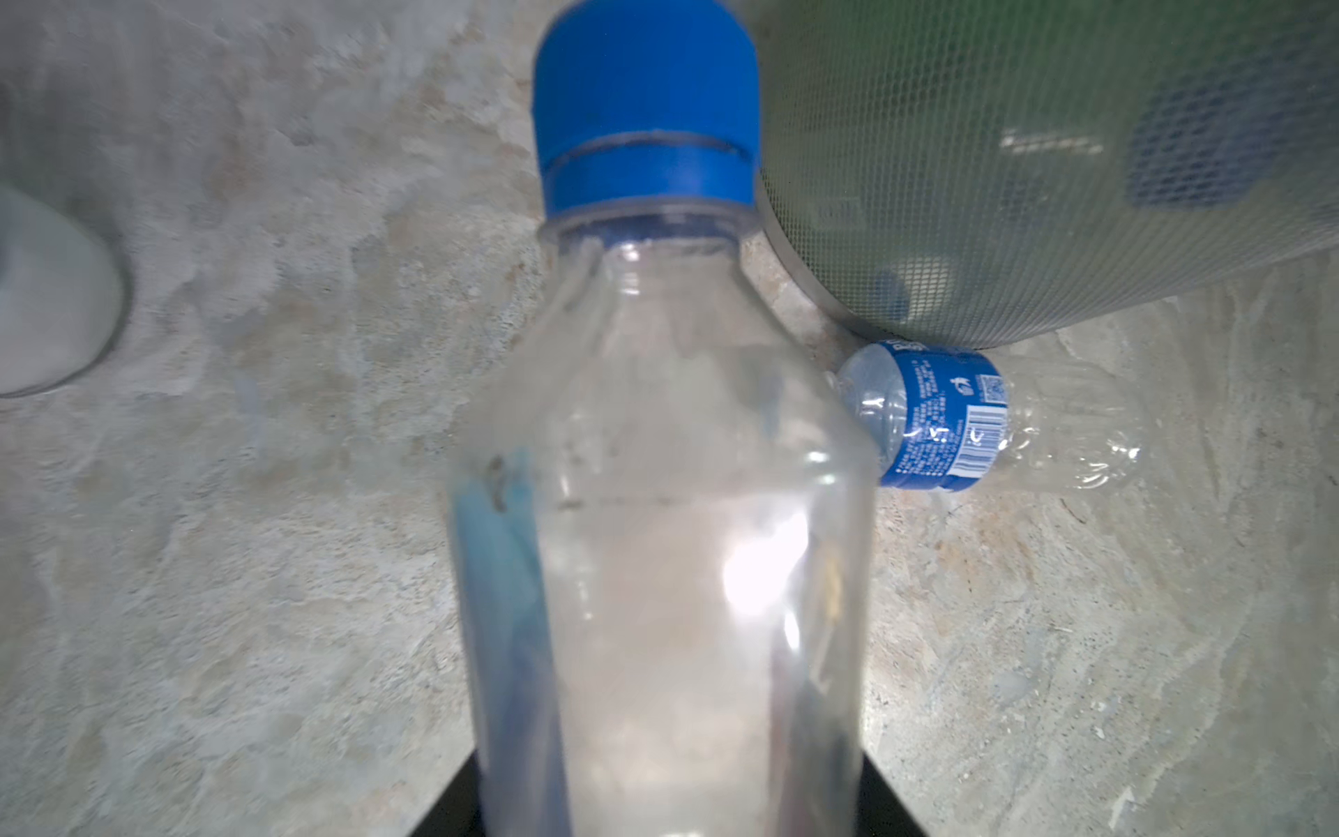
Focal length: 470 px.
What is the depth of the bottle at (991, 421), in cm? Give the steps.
Real span ≈ 5.2 cm
Edge pixels: (985, 479), (999, 356)
Span in pixels = √((999 − 985)² + (479 − 356)²) = 124 px
Distance = focal length × real span ÷ span in pixels = 470 × 5.2 ÷ 124 = 19.7 cm
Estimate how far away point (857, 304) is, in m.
0.236
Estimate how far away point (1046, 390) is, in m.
0.201
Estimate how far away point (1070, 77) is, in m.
0.119
